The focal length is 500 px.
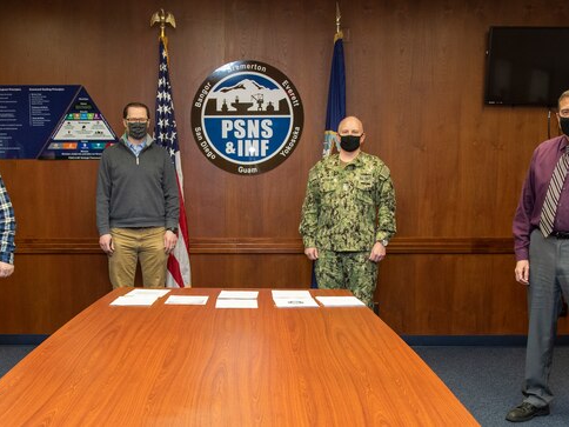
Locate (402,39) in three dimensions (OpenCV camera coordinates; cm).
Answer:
(87, -129, 378)

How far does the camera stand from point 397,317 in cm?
394

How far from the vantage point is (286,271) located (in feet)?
12.7

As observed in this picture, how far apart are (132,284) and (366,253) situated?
1570mm

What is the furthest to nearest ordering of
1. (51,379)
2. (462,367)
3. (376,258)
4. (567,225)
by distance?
(462,367) → (376,258) → (567,225) → (51,379)

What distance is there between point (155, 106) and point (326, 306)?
228cm

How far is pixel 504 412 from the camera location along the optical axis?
2.81 metres

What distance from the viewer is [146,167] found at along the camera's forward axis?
3.28m

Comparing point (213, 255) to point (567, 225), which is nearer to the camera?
point (567, 225)

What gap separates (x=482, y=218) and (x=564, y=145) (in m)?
1.40

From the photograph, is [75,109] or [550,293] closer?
[550,293]

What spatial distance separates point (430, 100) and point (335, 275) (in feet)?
5.39

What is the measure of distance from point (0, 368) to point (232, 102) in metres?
2.43

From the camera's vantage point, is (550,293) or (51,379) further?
(550,293)

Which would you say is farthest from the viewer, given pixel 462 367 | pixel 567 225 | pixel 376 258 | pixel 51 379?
pixel 462 367

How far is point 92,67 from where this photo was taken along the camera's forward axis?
3.66 m

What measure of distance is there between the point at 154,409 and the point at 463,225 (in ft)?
10.8

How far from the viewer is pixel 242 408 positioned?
43.6 inches

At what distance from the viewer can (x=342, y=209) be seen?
3013 mm

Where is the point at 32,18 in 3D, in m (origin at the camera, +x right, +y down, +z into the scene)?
(-1.86, -1.44, 3.61)

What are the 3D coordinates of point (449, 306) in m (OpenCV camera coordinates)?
(1.27, 0.72, 3.96)

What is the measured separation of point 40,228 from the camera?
12.2 feet

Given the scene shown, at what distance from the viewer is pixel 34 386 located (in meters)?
1.19
